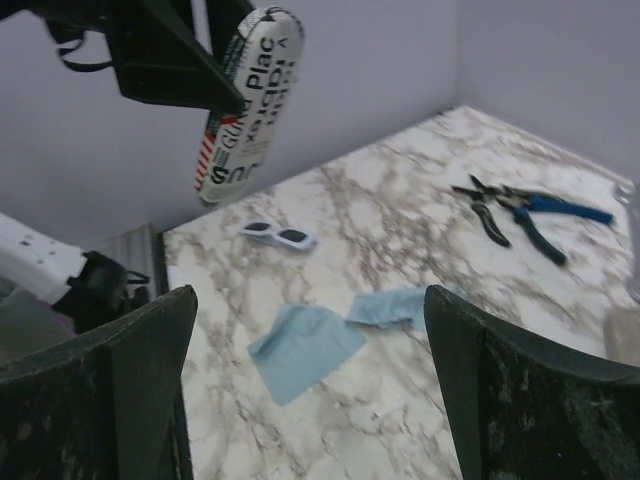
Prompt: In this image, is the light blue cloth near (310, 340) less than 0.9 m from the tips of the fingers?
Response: Yep.

